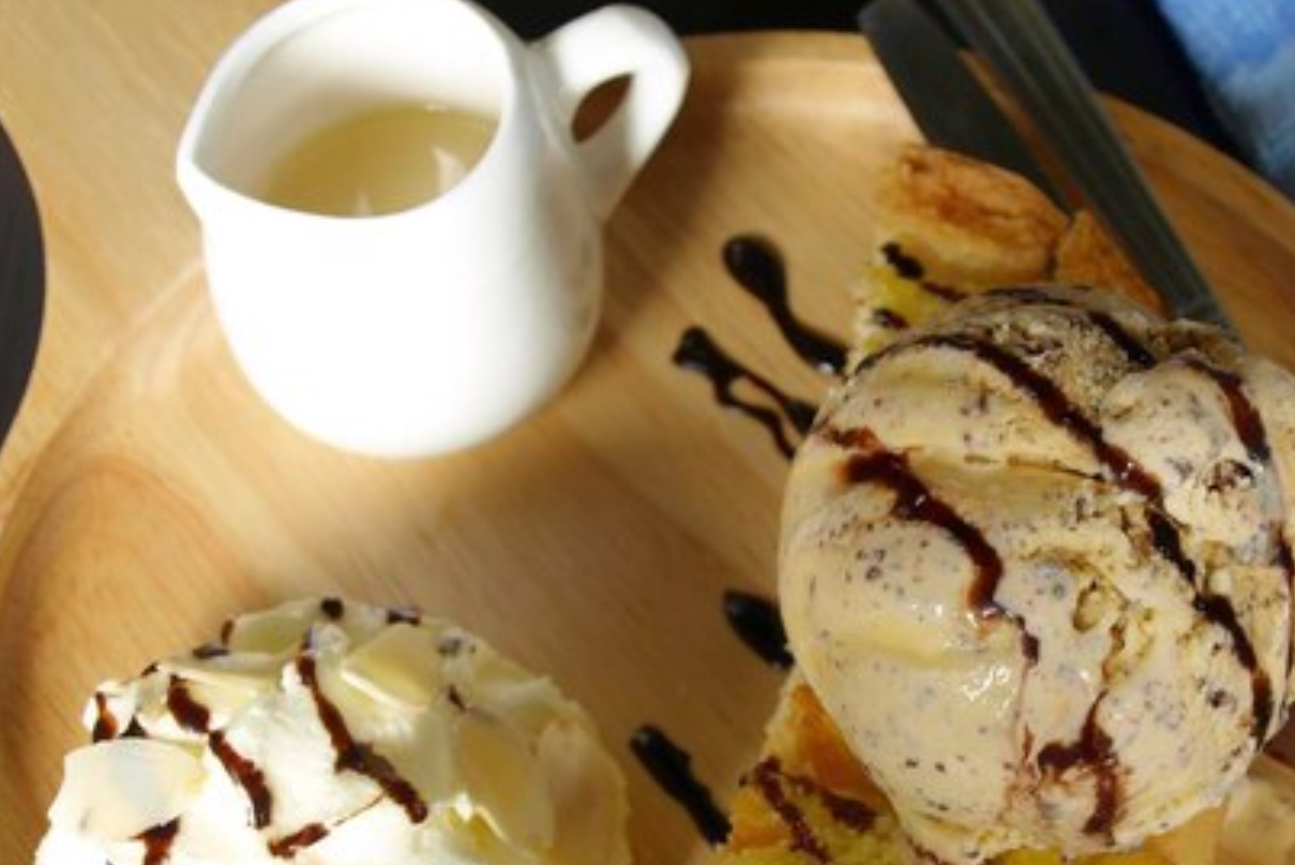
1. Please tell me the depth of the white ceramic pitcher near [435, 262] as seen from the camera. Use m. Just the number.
0.367
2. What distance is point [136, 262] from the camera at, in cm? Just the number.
40.7
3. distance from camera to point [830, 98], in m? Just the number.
0.426
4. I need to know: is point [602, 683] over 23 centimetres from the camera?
Yes.
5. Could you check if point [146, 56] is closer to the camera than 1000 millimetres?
Yes.
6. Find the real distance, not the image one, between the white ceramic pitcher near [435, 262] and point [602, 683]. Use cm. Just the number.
6.1
